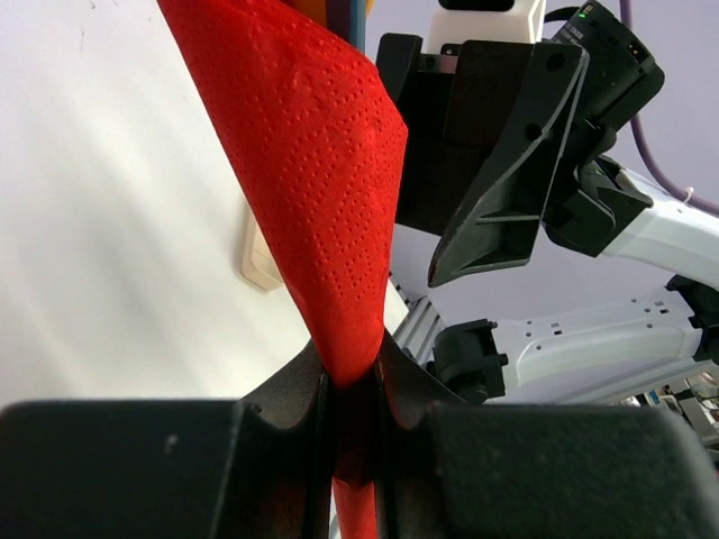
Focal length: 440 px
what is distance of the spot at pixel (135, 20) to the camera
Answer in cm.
50.7 centimeters
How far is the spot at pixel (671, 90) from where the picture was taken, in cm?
62.0 centimeters
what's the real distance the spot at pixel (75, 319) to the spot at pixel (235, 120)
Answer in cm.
27.1 centimeters
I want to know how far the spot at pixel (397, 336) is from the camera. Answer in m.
0.657 meters
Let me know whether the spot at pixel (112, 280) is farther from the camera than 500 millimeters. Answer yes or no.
no
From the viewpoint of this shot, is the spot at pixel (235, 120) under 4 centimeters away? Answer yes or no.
no
